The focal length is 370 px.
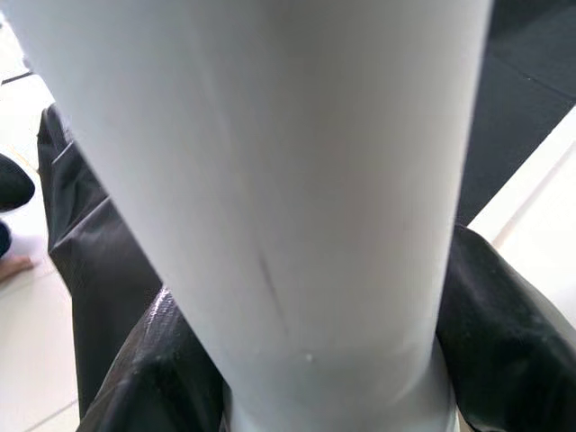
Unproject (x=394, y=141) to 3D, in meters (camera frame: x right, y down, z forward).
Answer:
(0.014, -0.009, 0.049)

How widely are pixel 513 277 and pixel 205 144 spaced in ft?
0.178

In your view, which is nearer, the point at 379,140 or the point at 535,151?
the point at 379,140

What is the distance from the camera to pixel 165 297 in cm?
6.7

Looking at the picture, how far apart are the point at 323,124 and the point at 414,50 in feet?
0.045

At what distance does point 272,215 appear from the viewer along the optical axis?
53 mm

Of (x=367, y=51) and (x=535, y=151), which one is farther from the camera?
(x=535, y=151)

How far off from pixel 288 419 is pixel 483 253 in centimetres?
4.4

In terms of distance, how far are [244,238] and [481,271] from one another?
0.041 metres

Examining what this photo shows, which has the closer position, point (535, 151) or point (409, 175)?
point (409, 175)

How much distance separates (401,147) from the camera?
0.050 m

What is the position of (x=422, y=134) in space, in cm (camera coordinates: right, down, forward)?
(1.8, -1.1, 5.0)

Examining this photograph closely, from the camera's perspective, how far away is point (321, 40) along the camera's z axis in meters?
0.042

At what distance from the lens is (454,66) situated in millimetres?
47

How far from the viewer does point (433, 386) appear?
62mm

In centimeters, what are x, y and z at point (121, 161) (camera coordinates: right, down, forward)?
(-2.4, -0.7, 5.2)

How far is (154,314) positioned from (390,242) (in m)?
0.042

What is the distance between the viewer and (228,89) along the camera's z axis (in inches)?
1.73

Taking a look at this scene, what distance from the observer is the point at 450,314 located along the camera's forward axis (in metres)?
0.061

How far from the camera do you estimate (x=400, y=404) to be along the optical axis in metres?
0.061

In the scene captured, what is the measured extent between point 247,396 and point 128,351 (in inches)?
0.84
